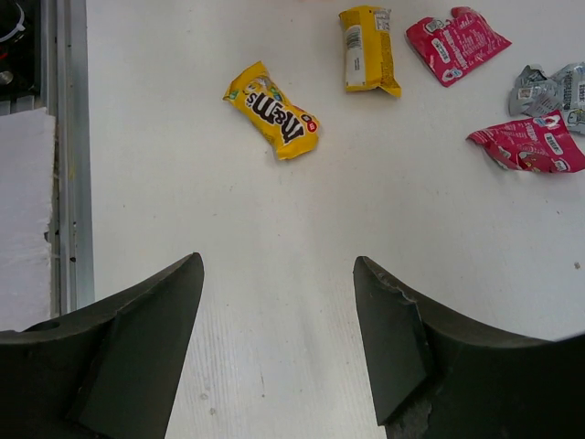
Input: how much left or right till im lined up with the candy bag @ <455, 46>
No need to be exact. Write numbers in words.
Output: Right one hundred ninety-three millimetres.
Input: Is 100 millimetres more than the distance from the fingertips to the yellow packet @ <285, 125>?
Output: No.
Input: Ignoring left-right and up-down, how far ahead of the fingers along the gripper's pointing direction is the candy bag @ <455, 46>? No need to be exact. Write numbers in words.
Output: Three hundred forty-one millimetres.
